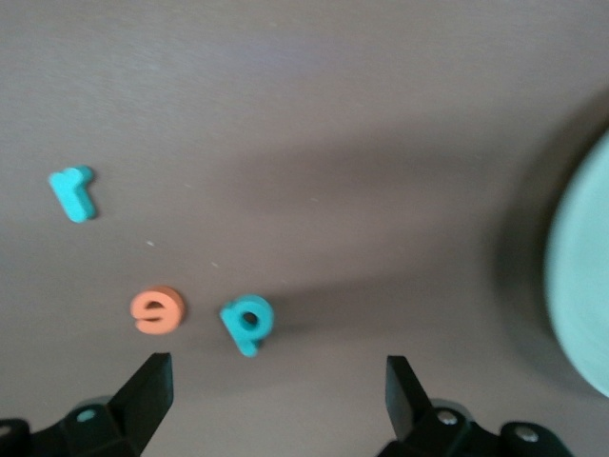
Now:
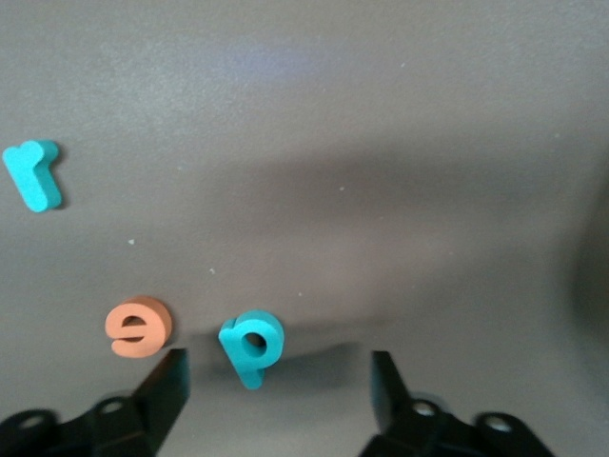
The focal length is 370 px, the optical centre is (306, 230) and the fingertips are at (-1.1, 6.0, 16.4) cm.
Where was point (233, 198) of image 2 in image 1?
[237, 195]
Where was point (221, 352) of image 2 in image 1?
[222, 327]
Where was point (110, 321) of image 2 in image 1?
[134, 305]
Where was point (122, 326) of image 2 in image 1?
[144, 309]
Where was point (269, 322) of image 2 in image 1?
[261, 303]
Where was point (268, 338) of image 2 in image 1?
[260, 316]
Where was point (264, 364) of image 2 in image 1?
[257, 336]
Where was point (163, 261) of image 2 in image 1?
[175, 257]
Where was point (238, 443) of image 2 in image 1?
[238, 398]
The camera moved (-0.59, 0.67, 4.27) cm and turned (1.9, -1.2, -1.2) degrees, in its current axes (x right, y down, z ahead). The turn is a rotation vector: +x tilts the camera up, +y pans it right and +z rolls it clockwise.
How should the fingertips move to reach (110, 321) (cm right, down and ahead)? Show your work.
Same point in image 1: (134, 305)
Lens distortion: small
Without the rotation = (134, 305) rotated by (-1.9, 1.2, 1.2) degrees = (141, 314)
Shift in x = 141 - 110 = 31 px
Pixels from centre = 141 - 306 = -165 px
Depth = (focal length * move right - pixels from centre * move ahead) / shift = (370 * (-0.59) - (-165) * 4.27) / 31 = (-218.3 - (-704.55)) / 31 = 486.25 / 31 = 15.7 cm
Right of the camera = (x - centre x) * depth / focal length = (110 - 306) * 15.7 / 370 = -8.3 cm
Down from the camera = (y - centre y) * depth / focal length = (321 - 230) * 15.7 / 370 = 3.9 cm
From the fingertips = (right, down, depth) - fingertips = (-8.3, 3.9, 15.7) - (-1.1, 6.0, 16.4) = (-7.2, -2.1, -0.7) cm
Is that point where the fingertips would close? no
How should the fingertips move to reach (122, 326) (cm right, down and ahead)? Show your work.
Same point in image 1: (144, 309)
Lens distortion: small
Without the rotation = (144, 309) rotated by (-1.9, 1.2, 1.2) degrees = (150, 318)
Shift in x = 150 - 122 = 28 px
Pixels from centre = 150 - 306 = -156 px
Depth = (focal length * move right - pixels from centre * move ahead) / shift = (370 * (-0.59) - (-156) * 4.27) / 28 = (-218.3 - (-666.12)) / 28 = 447.82 / 28 = 16.0 cm
Right of the camera ~ -8.1 cm
Down from the camera ~ 4.2 cm
From the fingertips = (right, down, depth) - fingertips = (-8.1, 4.2, 16.0) - (-1.1, 6.0, 16.4) = (-7.0, -1.8, -0.4) cm
Is that point where the fingertips would close? no
